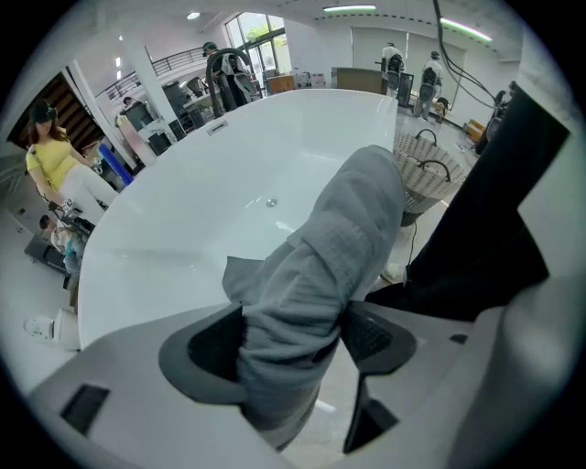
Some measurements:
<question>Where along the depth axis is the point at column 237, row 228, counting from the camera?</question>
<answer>The camera sees the point at column 237, row 228 at a depth of 72.1 cm.</answer>
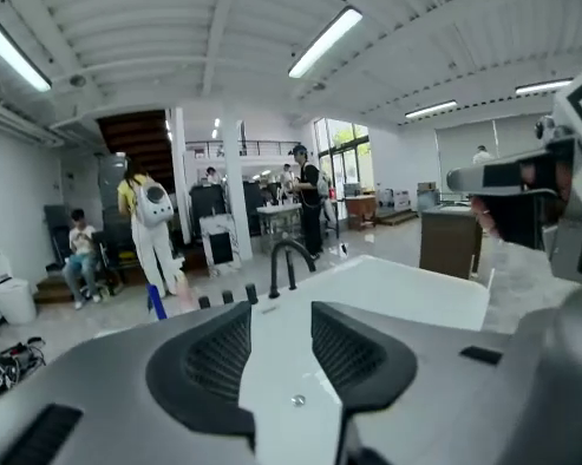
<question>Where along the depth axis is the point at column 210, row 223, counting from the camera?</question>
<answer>The camera sees the point at column 210, row 223 at a depth of 223.7 cm.</answer>
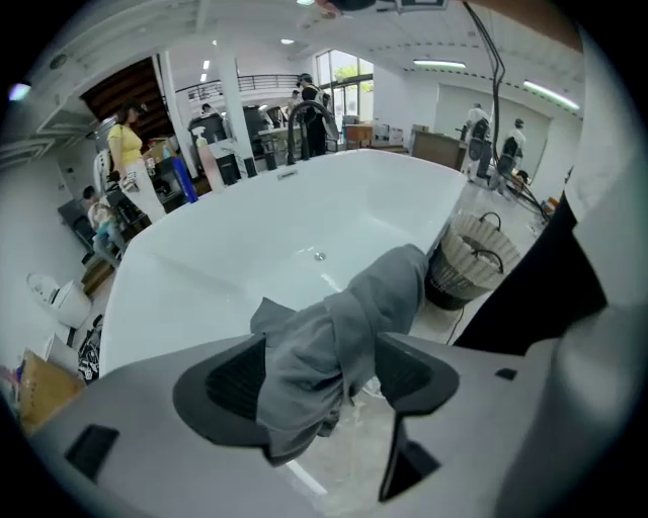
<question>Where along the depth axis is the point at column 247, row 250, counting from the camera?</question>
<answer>The camera sees the point at column 247, row 250 at a depth of 69.2 cm.</answer>
